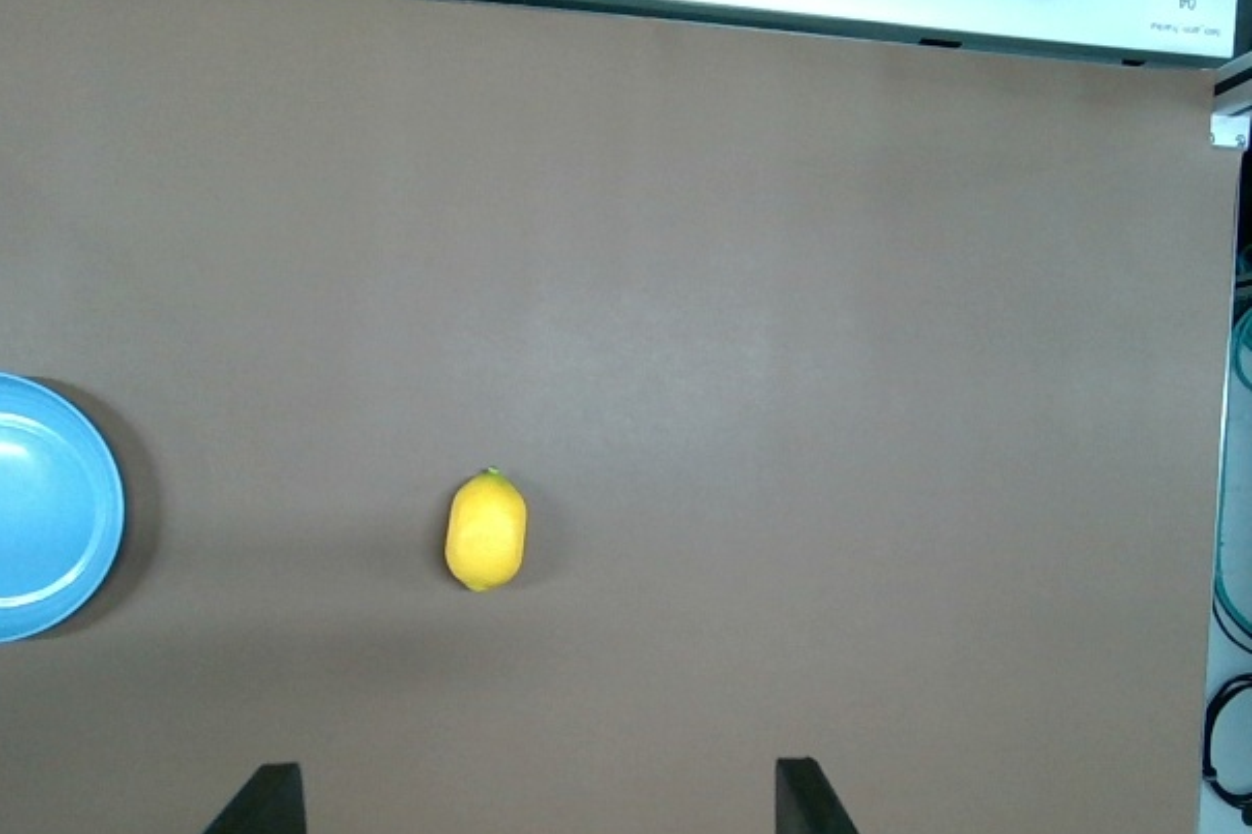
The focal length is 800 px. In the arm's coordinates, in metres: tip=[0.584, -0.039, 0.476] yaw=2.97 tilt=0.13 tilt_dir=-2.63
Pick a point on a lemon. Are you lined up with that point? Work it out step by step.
Lemon: pixel (487, 526)
Where the gripper would land: (517, 541)
Gap right in the image ≈ -0.021 m
Gap up in the image ≈ 0.012 m
Image right, in the arm's axes = (cos(yaw), sin(yaw)) = (cos(2.97), sin(2.97)) = (-0.985, 0.171)
Image up, in the arm's axes = (-sin(yaw), cos(yaw)) = (-0.171, -0.985)
Move = gap right × image right + gap up × image up = -0.021 × (-0.985, 0.171) + 0.012 × (-0.171, -0.985) = (0.019, -0.015) m
Target = tip + move = (0.584, -0.039) + (0.019, -0.015) = (0.603, -0.054) m
Length of the move = √(0.019² + (-0.015)²) = 0.024 m
Lined up (within 0.02 m)? 0.024 ≥ 0.02, so no
